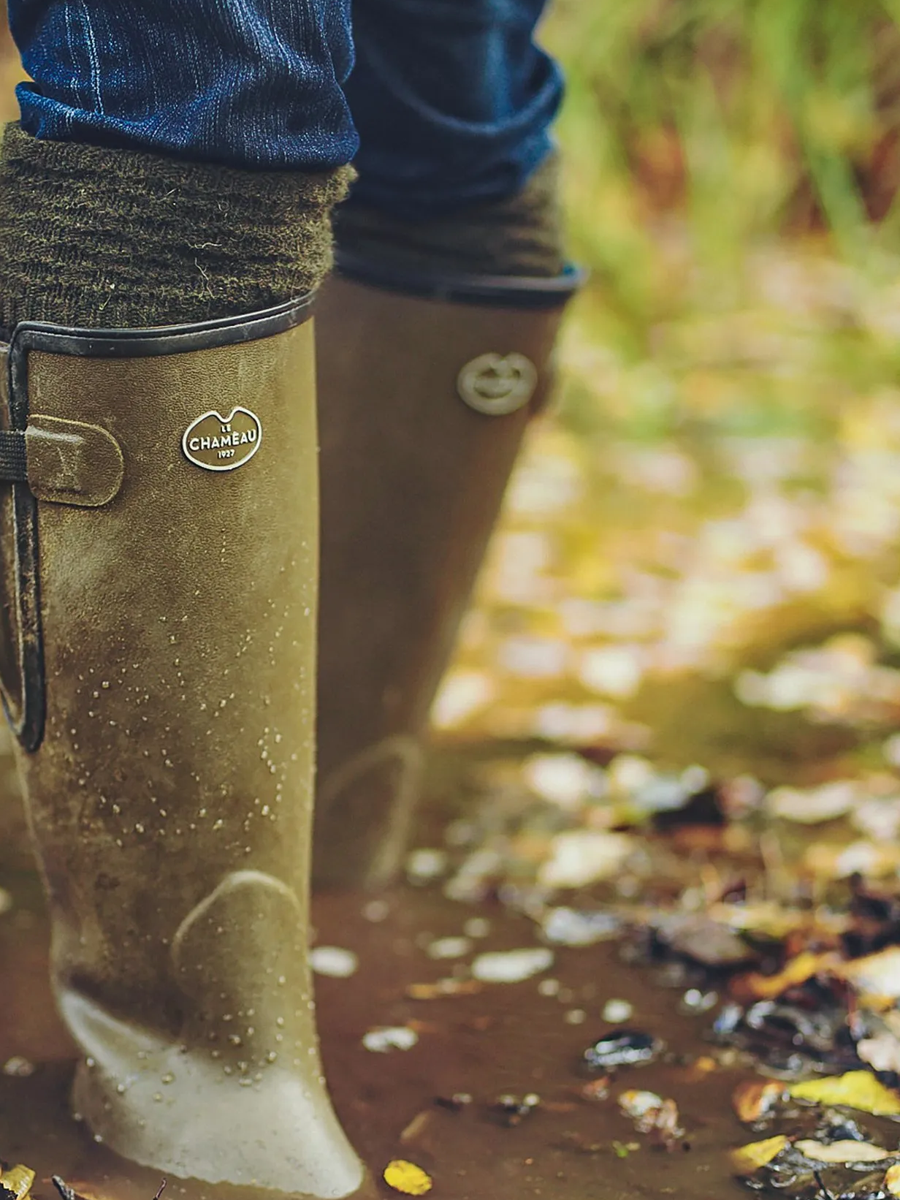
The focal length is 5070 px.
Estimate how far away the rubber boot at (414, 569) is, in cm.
268.3
